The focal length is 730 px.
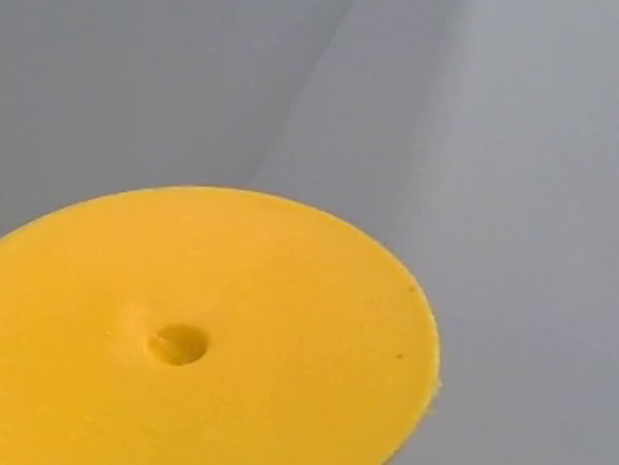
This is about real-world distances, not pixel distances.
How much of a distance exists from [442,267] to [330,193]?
0.16m

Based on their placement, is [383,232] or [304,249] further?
[383,232]

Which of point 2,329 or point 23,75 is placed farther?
point 23,75

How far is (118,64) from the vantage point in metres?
0.70

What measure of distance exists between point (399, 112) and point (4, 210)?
0.43 metres

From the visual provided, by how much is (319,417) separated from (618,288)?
641 mm

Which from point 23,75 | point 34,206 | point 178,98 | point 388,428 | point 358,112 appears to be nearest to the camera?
point 388,428

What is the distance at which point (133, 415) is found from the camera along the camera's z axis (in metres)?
0.09

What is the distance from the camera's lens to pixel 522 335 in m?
0.70

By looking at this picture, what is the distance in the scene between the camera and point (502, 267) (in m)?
0.73

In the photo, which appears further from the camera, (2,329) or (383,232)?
(383,232)

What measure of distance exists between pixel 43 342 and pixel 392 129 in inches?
29.13

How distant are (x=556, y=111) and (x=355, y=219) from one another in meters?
0.23

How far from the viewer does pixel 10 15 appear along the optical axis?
1.979ft

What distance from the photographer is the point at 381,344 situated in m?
0.10

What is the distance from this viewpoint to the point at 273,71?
84.8 cm

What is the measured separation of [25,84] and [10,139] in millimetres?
52

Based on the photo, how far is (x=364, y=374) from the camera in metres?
0.10

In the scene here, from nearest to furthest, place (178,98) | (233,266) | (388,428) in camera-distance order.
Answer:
1. (388,428)
2. (233,266)
3. (178,98)

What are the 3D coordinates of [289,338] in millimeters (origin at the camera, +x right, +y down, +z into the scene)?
(-3, 15, 102)

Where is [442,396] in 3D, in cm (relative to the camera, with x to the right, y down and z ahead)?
(13.3, 16.5, 72.9)

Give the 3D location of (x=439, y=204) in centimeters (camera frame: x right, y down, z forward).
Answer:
(13.2, -2.7, 77.3)

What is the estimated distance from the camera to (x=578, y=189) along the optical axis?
0.70 m
